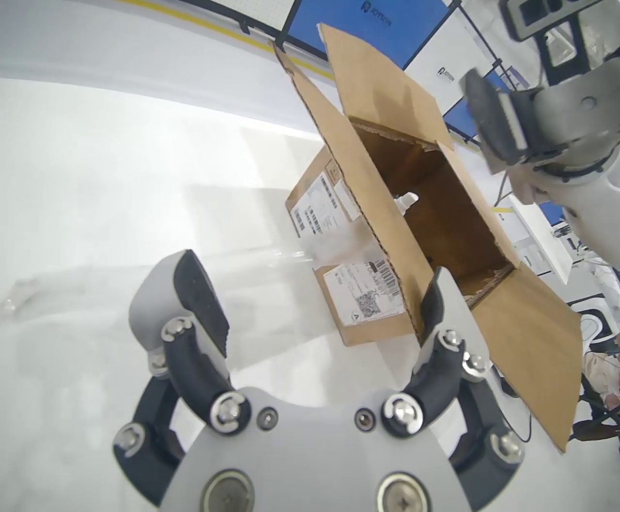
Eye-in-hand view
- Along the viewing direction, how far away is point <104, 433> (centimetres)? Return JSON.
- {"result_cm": 16.9}
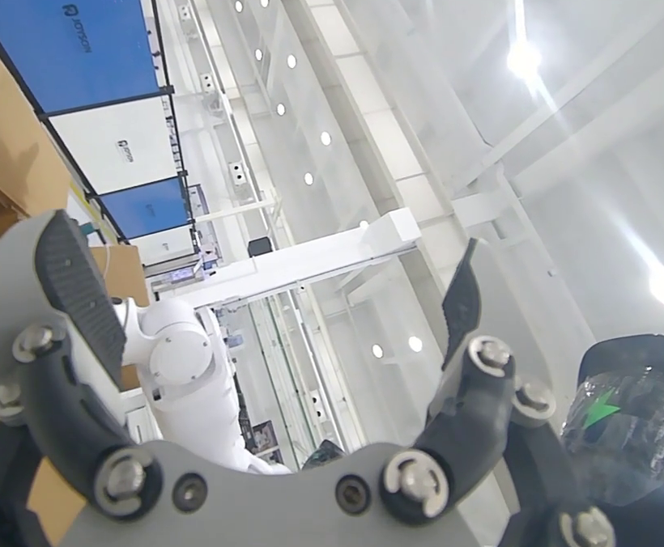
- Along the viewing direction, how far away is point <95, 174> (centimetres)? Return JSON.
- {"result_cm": 333.3}
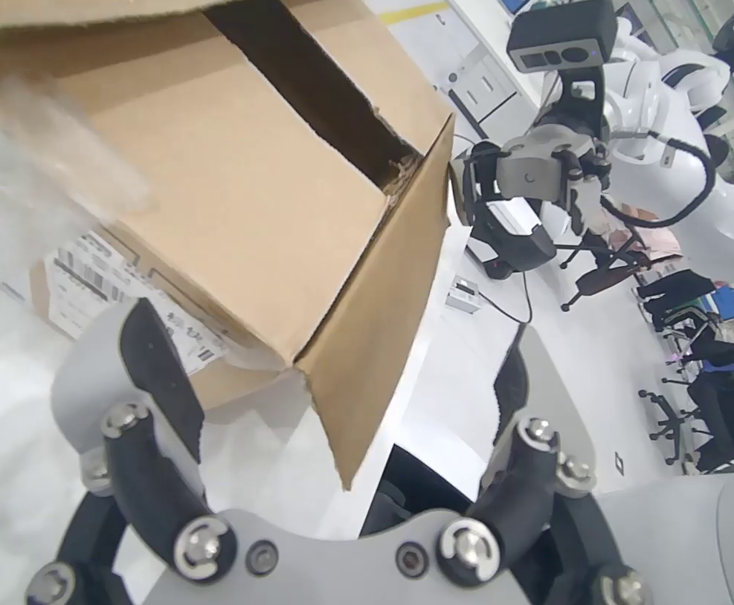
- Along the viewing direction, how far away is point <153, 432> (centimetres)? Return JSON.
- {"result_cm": 7.0}
